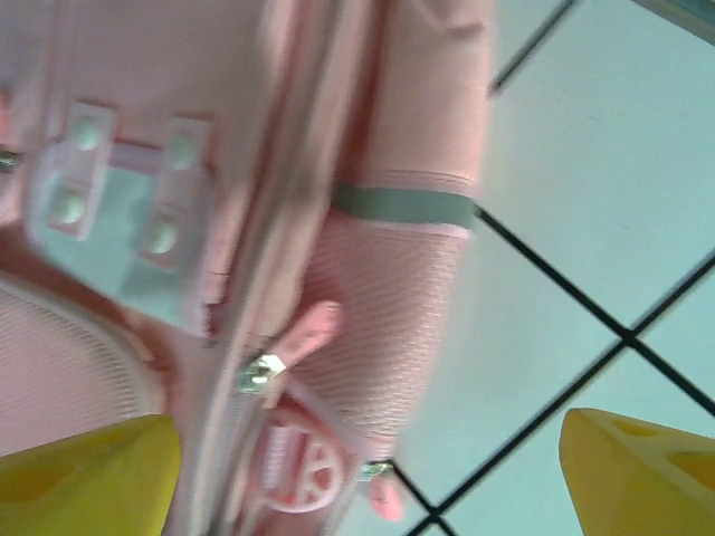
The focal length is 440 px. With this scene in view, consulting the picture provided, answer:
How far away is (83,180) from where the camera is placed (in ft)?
0.627

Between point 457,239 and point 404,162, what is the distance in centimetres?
2.9

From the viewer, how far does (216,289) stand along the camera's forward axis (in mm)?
159

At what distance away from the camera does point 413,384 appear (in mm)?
147

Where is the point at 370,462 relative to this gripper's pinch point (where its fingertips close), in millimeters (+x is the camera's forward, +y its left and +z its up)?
(62, -3, -33)

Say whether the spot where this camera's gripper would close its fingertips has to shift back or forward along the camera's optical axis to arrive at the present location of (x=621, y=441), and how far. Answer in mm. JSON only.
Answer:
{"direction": "back", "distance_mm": 21}

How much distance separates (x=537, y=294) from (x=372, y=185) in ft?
0.253

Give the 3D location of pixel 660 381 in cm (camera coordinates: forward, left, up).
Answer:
(14.9, -10.4, -3.7)

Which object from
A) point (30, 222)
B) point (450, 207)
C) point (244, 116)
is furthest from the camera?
point (30, 222)

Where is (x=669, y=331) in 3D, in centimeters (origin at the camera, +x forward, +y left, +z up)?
(15.0, -10.7, -2.0)

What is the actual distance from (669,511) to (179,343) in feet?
0.520

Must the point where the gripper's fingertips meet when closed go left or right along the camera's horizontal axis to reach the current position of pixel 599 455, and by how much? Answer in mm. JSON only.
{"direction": "right", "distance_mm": 41}

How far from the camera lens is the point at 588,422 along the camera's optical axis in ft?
0.268

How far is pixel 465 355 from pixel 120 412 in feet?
0.441

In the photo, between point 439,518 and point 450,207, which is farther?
point 439,518

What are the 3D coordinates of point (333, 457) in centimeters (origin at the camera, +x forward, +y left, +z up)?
(15.3, 0.8, -6.4)

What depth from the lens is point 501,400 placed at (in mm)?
168

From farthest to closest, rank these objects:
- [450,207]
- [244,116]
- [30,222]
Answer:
1. [30,222]
2. [244,116]
3. [450,207]

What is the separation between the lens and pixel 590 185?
6.39 inches

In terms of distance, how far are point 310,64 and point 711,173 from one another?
0.464 ft

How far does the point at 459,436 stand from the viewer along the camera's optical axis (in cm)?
17.3

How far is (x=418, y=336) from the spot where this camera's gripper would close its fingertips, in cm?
5.4

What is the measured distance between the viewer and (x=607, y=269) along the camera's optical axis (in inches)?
6.23

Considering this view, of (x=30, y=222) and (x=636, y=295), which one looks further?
(x=30, y=222)

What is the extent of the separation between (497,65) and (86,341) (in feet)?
0.649

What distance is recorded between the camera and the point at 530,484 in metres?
0.162

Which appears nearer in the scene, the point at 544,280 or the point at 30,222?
the point at 544,280
